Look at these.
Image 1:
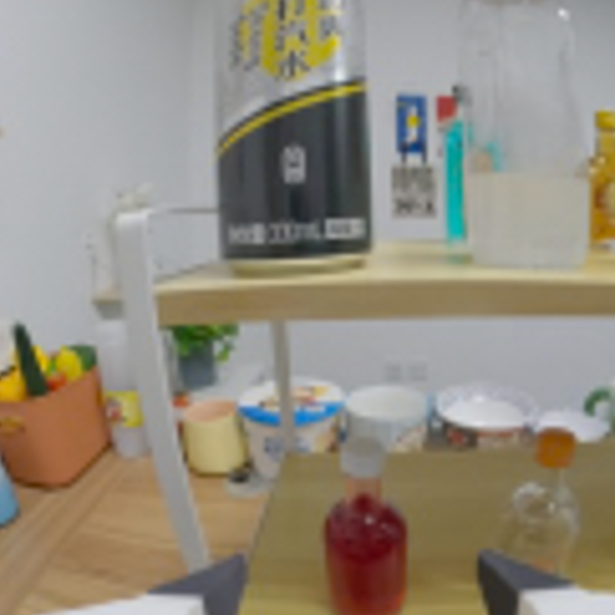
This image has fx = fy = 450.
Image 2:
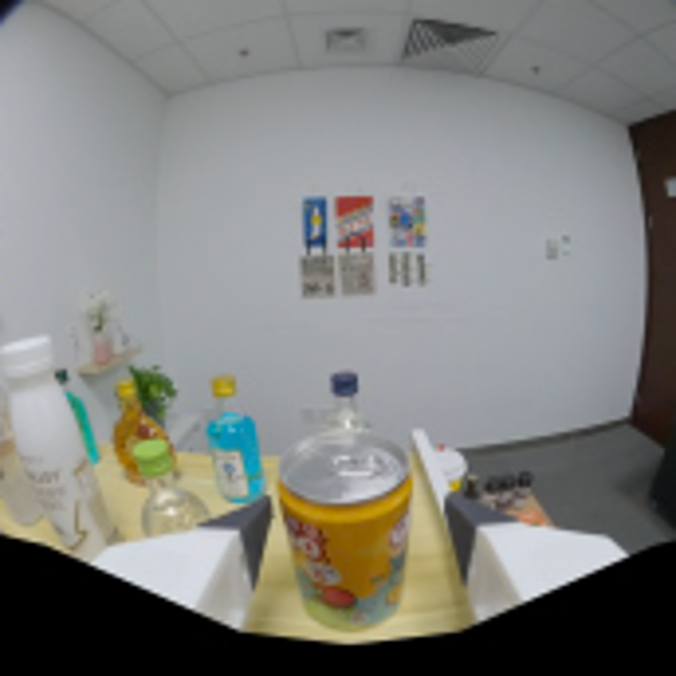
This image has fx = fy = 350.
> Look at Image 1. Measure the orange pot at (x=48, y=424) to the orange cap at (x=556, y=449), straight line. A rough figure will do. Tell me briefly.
The distance is about 61 centimetres.
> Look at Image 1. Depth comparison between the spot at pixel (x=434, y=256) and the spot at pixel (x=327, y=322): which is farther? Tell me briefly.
Farther: the spot at pixel (x=327, y=322)
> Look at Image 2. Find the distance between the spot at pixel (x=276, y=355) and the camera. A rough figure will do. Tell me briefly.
Close to 198 centimetres.
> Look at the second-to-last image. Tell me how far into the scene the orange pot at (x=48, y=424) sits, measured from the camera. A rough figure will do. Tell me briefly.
Roughly 53 centimetres.
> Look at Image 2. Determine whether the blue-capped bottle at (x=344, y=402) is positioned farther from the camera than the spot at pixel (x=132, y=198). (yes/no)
no
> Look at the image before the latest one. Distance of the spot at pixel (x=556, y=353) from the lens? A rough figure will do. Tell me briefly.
Estimated at 189 centimetres.
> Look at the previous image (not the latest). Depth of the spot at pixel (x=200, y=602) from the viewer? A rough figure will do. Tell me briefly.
That's 9 centimetres.
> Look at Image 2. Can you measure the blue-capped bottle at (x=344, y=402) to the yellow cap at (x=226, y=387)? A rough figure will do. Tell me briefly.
Close to 8 centimetres.
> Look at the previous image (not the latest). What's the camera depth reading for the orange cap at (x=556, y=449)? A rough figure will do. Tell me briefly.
I'd say 16 centimetres.
